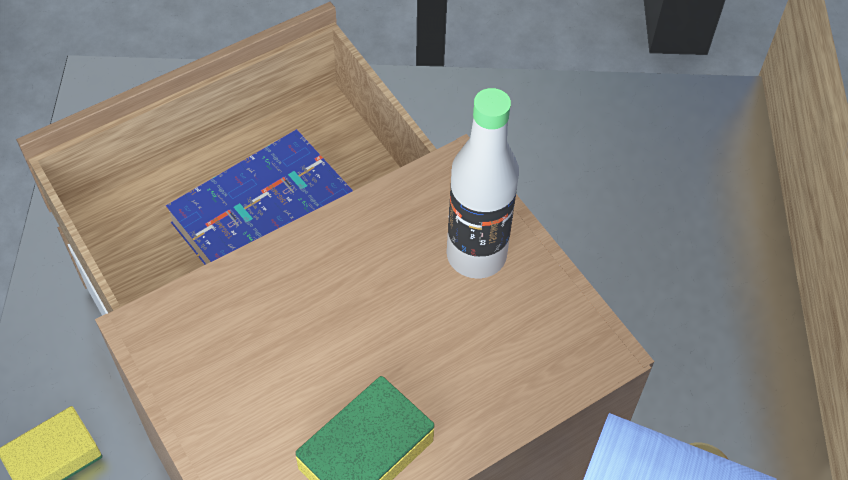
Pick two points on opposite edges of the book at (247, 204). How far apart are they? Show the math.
Real size ~ 18.2 cm
Edges: (186, 240), (324, 160)
Size in pixels = sqrt((324 - 186)**2 + (240 - 160)**2) = 160 px
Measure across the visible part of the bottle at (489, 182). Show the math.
Real size ~ 5.7 cm
Edges: (451, 180), (516, 185)
Size in pixels = sqrt((516 - 451)**2 + (185 - 180)**2) = 65 px
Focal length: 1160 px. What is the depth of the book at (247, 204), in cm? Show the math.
Distance from the camera = focal length * real size / size in pixels = 1160 * 18.2 / 160 = 131.9 cm
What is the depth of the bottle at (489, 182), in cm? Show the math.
Distance from the camera = focal length * real size / size in pixels = 1160 * 5.7 / 65 = 101.7 cm
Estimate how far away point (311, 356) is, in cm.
108.3
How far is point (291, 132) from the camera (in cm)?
135.7
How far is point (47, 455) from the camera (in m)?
1.30
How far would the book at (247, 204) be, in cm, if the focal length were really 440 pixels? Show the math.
Distance from the camera = focal length * real size / size in pixels = 440 * 18.2 / 160 = 50.0 cm
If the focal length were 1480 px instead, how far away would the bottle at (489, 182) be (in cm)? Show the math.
Distance from the camera = focal length * real size / size in pixels = 1480 * 5.7 / 65 = 129.8 cm
